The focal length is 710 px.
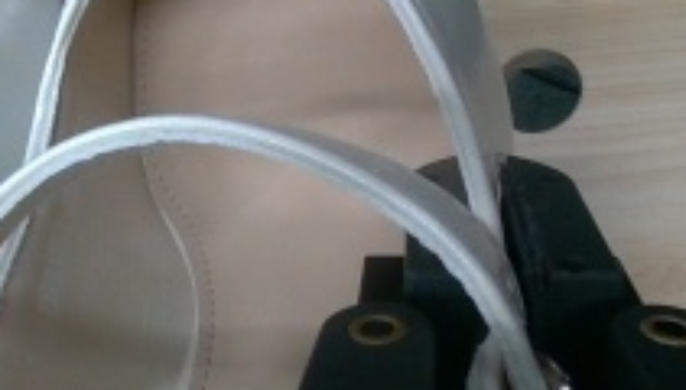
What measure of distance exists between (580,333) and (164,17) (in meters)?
0.121

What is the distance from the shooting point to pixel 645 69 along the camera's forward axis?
1.167ft

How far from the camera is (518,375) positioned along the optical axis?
0.257ft

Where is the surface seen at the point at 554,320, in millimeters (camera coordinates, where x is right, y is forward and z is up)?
(24, 78, -14)

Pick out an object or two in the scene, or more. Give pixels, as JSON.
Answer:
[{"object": "sandal", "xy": [212, 125]}]

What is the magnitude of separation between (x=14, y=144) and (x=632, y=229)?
26.9 cm

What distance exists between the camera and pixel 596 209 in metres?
0.347

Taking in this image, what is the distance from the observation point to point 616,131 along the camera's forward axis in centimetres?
35.3

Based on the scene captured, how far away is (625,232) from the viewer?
0.337m

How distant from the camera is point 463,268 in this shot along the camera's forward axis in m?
0.080

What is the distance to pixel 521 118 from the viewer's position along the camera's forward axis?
0.377m

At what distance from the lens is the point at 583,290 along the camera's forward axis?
0.253ft

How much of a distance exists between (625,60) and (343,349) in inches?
13.33

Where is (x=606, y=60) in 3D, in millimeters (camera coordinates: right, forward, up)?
(142, 366, 72)
